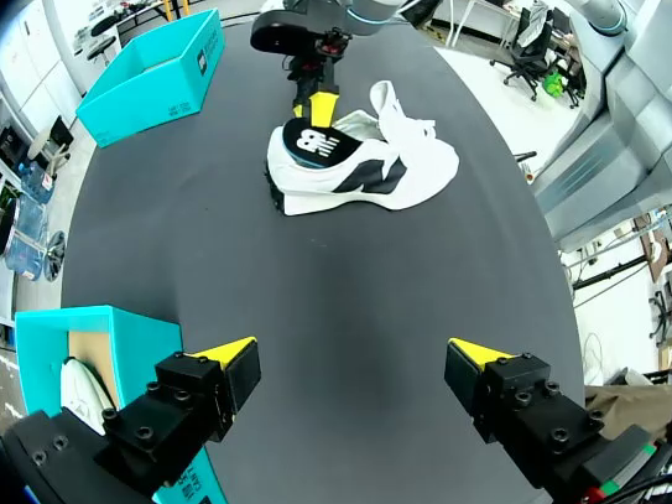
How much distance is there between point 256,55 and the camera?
1.731ft

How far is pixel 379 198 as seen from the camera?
362 mm

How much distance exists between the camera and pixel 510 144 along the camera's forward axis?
5.040 ft

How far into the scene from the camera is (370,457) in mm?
260

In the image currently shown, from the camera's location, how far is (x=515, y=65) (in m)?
1.832

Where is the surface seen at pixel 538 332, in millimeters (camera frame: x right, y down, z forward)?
(333, 138, 323)

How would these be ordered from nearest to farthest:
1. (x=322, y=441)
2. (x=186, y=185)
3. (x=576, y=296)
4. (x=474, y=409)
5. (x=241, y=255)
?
1. (x=474, y=409)
2. (x=322, y=441)
3. (x=241, y=255)
4. (x=186, y=185)
5. (x=576, y=296)

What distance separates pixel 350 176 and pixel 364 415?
0.980 ft

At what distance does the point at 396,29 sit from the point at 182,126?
0.768m

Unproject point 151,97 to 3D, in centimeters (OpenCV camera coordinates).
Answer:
(-37.5, -29.9, 35.4)

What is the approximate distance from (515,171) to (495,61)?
2899 mm

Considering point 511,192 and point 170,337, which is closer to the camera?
point 170,337

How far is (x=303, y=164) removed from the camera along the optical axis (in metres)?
0.288

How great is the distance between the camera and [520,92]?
1.906 m

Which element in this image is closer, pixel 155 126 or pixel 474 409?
pixel 474 409

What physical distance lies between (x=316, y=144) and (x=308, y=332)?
0.227 m

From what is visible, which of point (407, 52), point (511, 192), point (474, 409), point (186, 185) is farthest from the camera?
point (407, 52)

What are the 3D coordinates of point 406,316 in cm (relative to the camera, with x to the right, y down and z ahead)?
(9.1, 8.5, 32.7)

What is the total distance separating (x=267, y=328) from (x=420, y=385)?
209mm

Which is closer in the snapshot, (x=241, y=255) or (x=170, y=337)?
(x=170, y=337)

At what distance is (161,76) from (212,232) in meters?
0.329

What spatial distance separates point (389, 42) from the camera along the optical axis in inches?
23.31

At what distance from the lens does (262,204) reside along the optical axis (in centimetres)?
37.0
